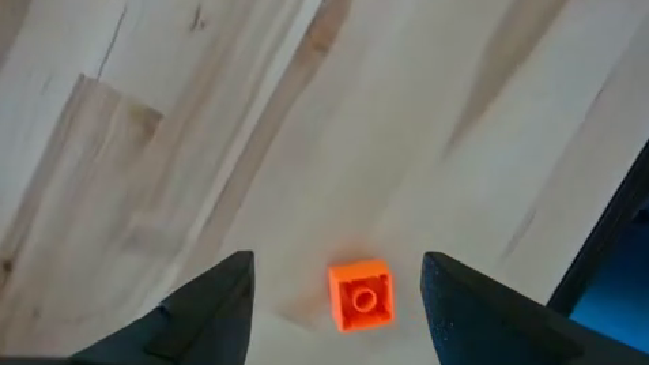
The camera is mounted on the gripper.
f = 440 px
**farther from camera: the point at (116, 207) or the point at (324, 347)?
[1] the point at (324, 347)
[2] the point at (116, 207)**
[1] the point at (324, 347)

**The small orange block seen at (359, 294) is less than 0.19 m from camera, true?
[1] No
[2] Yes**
[1] No

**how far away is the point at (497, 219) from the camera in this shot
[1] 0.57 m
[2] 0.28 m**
[2] 0.28 m

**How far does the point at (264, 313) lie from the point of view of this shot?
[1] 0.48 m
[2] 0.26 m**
[2] 0.26 m

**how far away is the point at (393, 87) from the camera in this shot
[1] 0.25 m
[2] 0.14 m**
[1] 0.25 m

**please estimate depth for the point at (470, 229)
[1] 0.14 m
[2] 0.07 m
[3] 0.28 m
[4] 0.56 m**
[3] 0.28 m

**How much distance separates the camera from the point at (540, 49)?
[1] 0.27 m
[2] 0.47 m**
[1] 0.27 m

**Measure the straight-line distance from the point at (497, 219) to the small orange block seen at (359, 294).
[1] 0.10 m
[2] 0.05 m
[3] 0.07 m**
[1] 0.10 m

